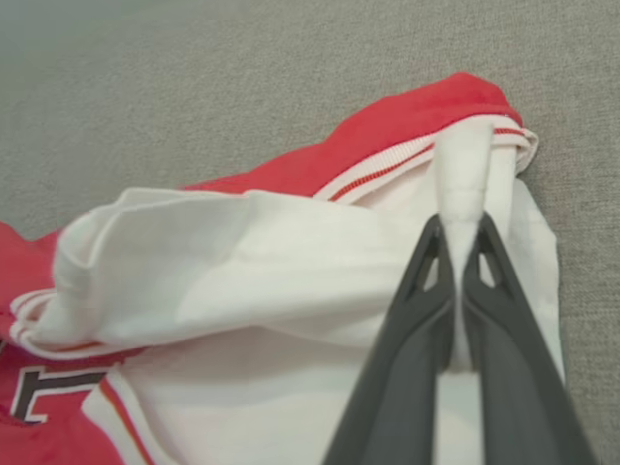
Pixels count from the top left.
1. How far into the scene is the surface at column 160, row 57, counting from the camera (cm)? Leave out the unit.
35.7
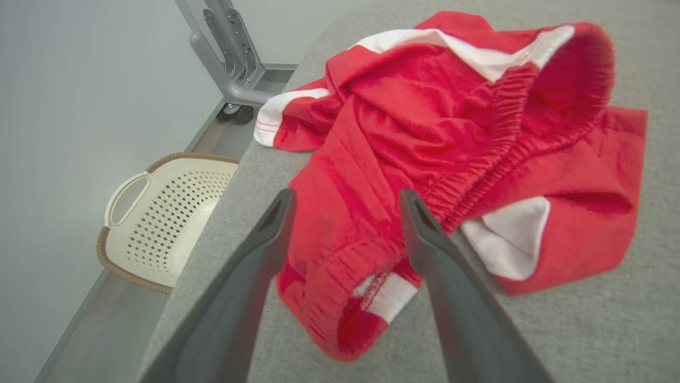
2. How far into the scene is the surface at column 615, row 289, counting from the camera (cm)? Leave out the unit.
11.1
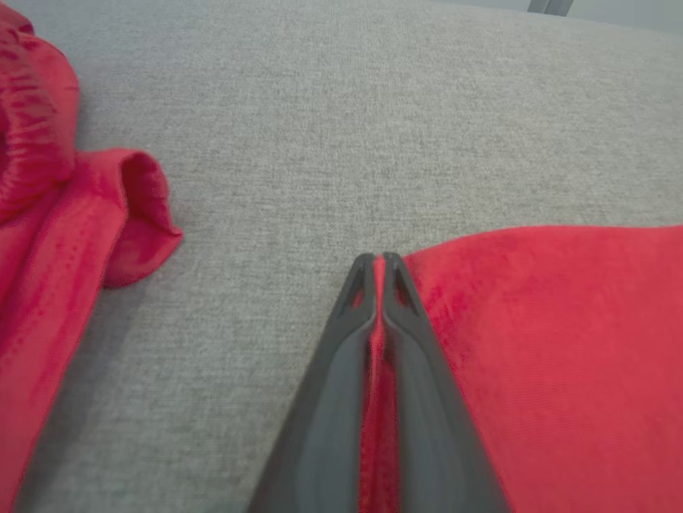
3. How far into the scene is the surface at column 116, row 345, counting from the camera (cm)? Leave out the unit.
9.1
